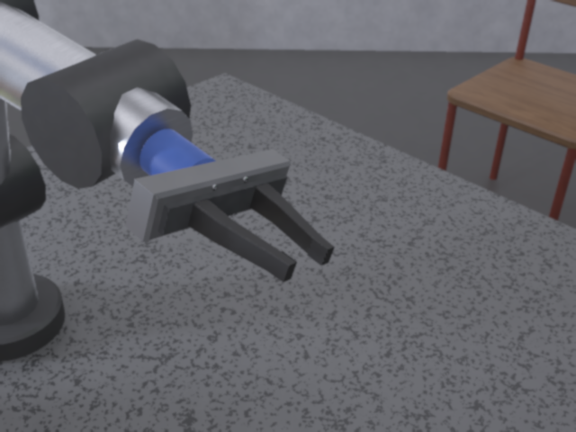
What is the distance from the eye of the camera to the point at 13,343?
835mm

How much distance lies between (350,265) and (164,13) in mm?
2756

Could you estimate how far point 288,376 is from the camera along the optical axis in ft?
2.76

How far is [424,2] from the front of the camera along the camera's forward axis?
346.5cm

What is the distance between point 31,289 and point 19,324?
4.3 centimetres

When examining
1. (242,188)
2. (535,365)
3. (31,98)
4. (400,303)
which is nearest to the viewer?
(242,188)

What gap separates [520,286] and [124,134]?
24.59 inches

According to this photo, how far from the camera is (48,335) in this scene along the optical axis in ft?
2.84

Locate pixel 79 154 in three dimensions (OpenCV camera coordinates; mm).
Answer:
(-173, -51, 600)

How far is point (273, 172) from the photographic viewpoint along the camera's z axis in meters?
0.60

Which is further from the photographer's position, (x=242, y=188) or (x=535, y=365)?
(x=535, y=365)

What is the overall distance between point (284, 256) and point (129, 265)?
54.1 centimetres

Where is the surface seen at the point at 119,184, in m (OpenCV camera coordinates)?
(-0.274, -0.052, 1.173)

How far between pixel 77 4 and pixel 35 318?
9.510ft

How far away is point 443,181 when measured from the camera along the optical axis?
1.20m

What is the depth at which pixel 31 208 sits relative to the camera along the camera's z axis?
2.624ft

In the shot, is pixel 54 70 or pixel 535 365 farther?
pixel 535 365

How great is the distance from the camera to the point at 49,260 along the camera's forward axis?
1007 mm

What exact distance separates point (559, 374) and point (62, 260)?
665 mm

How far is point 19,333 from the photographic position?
83.9cm

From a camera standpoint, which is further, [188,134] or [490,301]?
[490,301]

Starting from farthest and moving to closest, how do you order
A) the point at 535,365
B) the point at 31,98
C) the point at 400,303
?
the point at 400,303 → the point at 535,365 → the point at 31,98

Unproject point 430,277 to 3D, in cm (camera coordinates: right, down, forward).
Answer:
(19.6, 8.5, 99.4)
